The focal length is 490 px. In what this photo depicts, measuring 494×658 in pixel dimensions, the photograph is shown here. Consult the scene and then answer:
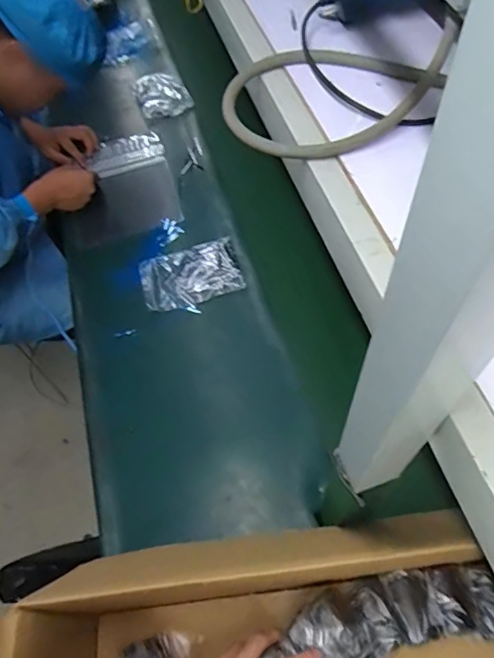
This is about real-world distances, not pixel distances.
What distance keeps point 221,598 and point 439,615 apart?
25.5cm

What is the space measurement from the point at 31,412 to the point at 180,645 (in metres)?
1.263

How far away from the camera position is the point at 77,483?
146.3 cm

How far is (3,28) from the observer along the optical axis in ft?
2.750

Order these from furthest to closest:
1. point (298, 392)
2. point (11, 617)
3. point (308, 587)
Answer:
1. point (298, 392)
2. point (308, 587)
3. point (11, 617)

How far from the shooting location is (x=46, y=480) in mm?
1479

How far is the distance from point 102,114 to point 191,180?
0.381 metres

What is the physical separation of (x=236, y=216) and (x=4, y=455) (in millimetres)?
1136

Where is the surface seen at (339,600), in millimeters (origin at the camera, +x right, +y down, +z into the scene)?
(112, 330, 595)

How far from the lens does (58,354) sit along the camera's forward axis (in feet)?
5.568

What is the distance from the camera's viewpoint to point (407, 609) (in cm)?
56.0

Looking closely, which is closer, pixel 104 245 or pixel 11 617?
pixel 11 617

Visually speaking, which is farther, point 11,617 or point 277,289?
point 277,289

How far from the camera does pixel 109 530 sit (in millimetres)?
718

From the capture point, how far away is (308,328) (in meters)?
0.815

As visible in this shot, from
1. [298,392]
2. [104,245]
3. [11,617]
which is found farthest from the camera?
[104,245]

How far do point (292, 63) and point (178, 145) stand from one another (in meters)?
0.687

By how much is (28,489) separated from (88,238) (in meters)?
0.876

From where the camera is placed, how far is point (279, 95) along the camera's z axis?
0.471 metres

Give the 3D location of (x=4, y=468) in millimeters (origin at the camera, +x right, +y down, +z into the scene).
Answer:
(-758, 436, 1533)

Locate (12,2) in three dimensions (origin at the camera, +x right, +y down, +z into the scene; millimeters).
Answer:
(-393, -547, 821)

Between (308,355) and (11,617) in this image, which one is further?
(308,355)

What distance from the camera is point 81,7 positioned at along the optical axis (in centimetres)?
85.8
